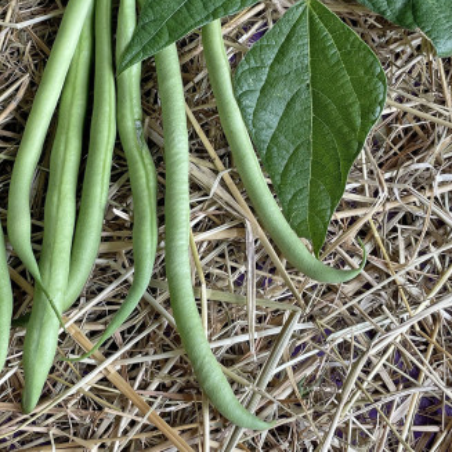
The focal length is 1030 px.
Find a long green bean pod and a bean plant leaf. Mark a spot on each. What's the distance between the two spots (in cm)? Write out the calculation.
Long green bean pod: pixel (64, 162), depth ~ 33.3 cm
Bean plant leaf: pixel (308, 111), depth ~ 30.7 cm
Gap in the image plane ~ 7.8 cm
Depth gap = 33.3 - 30.7 = 2.6 cm
Distance = sqrt(gap in the image plane**2 + depth gap**2) = sqrt(7.8**2 + 2.6**2) = 8.2 cm
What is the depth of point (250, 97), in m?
0.309
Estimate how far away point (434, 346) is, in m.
0.358
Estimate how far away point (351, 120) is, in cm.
30.3
